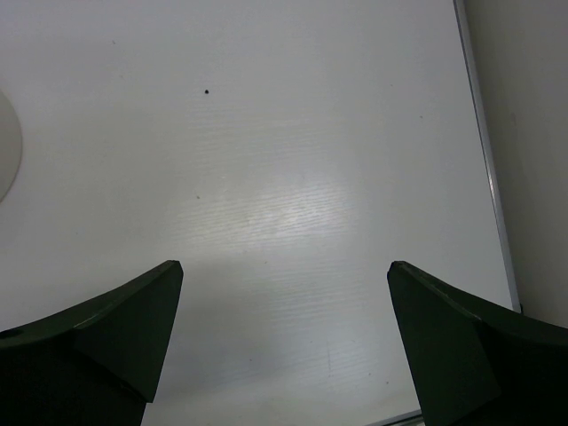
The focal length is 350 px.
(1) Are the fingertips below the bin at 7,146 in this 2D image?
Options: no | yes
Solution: yes
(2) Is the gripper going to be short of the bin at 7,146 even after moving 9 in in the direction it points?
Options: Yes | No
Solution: No
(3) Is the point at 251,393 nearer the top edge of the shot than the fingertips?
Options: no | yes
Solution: no
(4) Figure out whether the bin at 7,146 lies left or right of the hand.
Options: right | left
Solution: left
